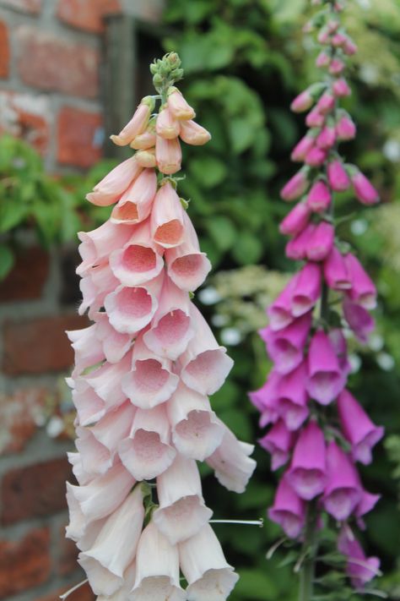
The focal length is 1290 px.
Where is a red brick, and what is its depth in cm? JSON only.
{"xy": [56, 63], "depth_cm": 314.4}
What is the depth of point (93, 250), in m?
1.768
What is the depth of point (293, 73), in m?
3.787
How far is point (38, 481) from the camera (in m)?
3.119
